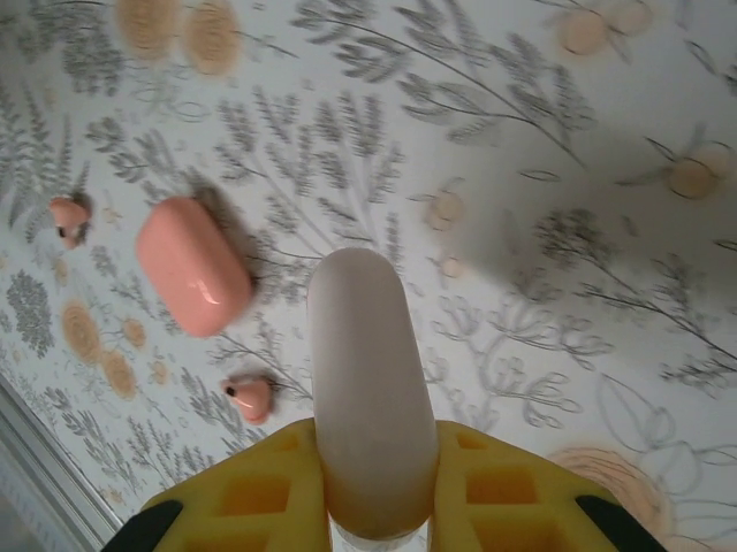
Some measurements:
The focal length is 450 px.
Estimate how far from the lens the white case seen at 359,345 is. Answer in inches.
Roughly 3.3 in
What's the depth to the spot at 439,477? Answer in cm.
Roughly 7.3 cm
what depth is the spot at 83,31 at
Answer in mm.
Roughly 217 mm
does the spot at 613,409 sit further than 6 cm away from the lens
Yes
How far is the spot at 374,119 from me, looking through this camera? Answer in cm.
Roughly 15.4 cm
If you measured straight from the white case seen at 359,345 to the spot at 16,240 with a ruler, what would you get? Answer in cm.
Roughly 31.8 cm
